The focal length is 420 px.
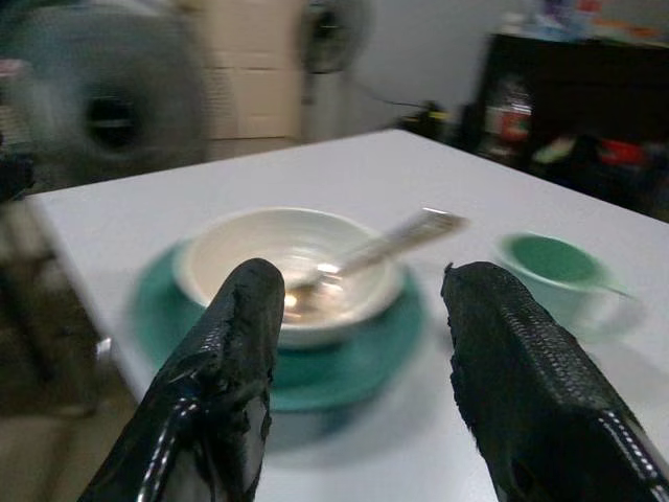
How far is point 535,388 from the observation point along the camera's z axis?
0.198 ft

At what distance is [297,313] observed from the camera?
1.039 feet

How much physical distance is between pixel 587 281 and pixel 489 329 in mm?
297

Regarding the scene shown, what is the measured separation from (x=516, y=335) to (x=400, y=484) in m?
0.215

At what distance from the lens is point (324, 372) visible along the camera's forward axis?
0.287 meters

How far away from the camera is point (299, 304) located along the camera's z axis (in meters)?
0.322

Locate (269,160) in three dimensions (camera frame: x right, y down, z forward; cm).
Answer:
(-10.7, -14.4, 70.1)

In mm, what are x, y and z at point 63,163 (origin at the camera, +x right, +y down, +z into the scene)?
(-523, -162, 817)

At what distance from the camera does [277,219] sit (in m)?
0.378

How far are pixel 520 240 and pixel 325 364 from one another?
0.191m

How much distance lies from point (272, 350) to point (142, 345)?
0.806ft

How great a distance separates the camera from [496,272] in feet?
0.283

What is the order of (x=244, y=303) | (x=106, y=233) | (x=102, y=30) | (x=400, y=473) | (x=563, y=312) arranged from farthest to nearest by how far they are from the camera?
(x=102, y=30), (x=106, y=233), (x=563, y=312), (x=400, y=473), (x=244, y=303)

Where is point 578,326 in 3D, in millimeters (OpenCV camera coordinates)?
(207, 67, 358)

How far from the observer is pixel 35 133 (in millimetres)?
788

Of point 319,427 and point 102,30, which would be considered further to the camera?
point 102,30

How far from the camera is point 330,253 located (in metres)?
0.347

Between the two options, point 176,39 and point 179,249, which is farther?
point 176,39

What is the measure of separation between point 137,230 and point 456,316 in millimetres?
437

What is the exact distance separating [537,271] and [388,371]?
0.526 ft

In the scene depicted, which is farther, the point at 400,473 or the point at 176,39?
the point at 176,39

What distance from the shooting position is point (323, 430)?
0.875 ft

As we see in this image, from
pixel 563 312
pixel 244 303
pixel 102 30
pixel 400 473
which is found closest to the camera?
pixel 244 303
